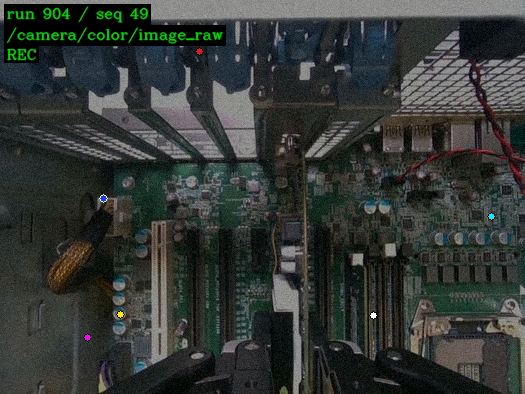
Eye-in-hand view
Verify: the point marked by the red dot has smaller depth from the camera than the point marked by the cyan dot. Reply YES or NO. YES
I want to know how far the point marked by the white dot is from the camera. 8.2 in
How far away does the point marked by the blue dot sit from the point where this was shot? 7.5 in
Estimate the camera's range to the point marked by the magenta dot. 7.5 in
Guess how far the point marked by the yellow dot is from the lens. 8.0 in
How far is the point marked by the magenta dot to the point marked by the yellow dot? 0.9 in
